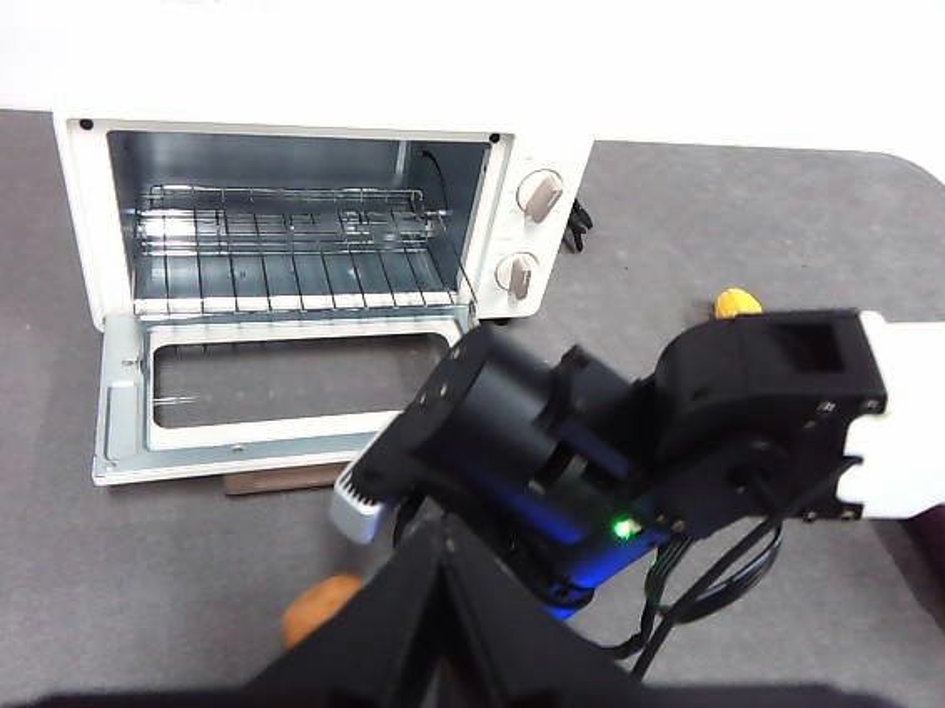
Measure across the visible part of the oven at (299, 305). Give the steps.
True size ≈ 34.8 cm
Opposite edges: (89, 298), (528, 314)
Size in pixels = √((528 - 89)² + (314 - 298)²) = 439 px
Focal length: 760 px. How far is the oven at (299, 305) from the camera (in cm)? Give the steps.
Distance = focal length · true size / size in pixels = 760 · 34.8 / 439 = 60.2 cm
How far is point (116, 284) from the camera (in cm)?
54.5
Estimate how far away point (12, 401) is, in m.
0.547
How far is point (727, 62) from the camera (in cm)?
97.7
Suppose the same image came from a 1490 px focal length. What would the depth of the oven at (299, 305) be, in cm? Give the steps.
Distance = focal length · true size / size in pixels = 1490 · 34.8 / 439 = 118.1 cm
